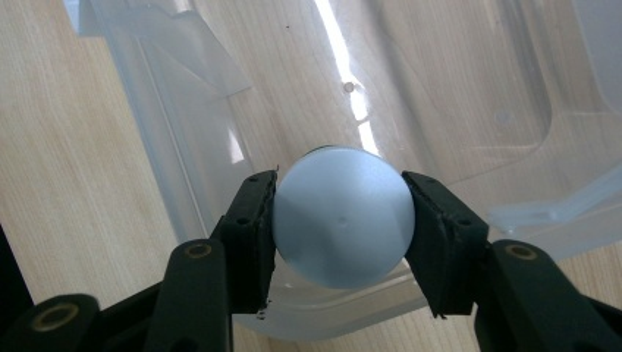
I need to know if the spot at column 260, row 236 is closer than 13 centimeters to the camera.
yes
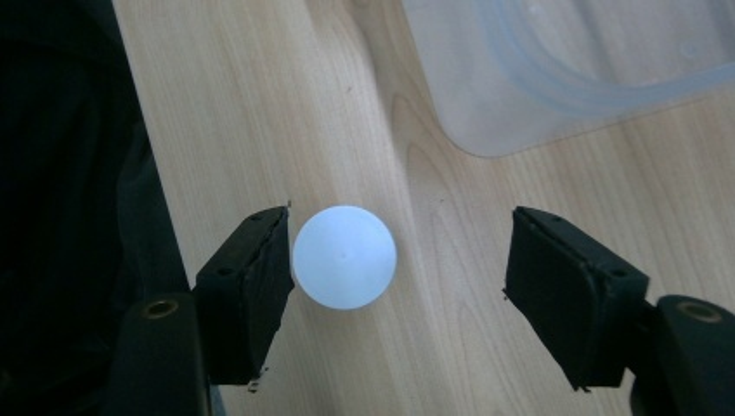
I need to know if the spot at column 200, row 160 is closer than 35 centimeters to the camera.
yes
